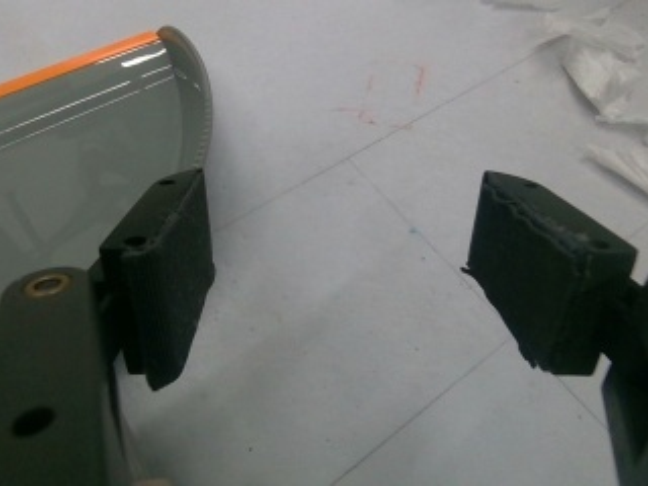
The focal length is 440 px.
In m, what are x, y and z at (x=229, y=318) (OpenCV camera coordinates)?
(-0.032, 0.026, 0.148)

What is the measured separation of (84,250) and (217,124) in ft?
0.252

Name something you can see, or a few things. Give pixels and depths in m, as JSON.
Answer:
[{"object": "grey dustpan", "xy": [9, 152], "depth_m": 0.183}]

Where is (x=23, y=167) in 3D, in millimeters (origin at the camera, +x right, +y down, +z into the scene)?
(-125, -32, 179)

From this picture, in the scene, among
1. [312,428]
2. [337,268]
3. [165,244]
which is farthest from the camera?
[337,268]

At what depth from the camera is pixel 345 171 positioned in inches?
7.14

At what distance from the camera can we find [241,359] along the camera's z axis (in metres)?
0.141

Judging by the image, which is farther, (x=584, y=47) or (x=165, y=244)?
(x=584, y=47)

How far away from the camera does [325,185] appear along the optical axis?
0.178m

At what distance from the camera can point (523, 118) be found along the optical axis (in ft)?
0.648

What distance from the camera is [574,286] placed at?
7.6 cm

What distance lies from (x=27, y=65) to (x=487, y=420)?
25.4cm

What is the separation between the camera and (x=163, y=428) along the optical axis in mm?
130

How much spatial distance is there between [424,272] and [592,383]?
62mm

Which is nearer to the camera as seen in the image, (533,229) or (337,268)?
(533,229)

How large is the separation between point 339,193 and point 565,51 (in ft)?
0.459

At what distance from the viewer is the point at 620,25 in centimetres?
22.8

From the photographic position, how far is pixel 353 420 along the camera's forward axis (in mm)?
132
